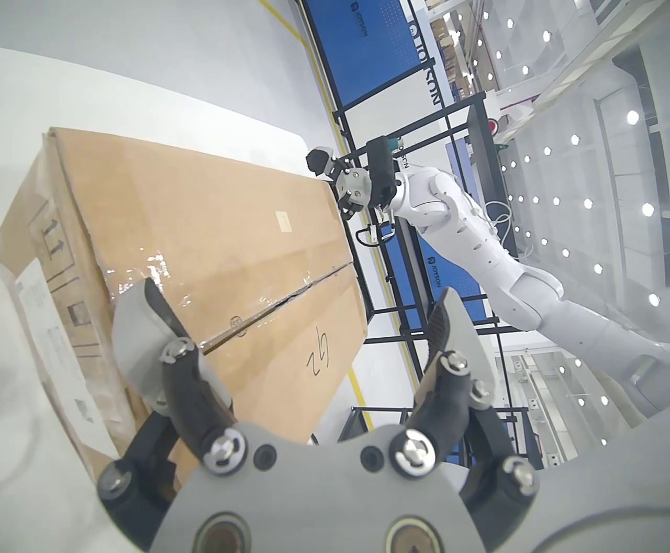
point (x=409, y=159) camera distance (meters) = 2.7
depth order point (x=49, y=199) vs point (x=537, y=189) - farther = point (x=537, y=189)
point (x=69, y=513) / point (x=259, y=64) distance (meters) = 2.3
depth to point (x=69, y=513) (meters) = 0.2
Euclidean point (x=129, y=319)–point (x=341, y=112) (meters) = 3.3
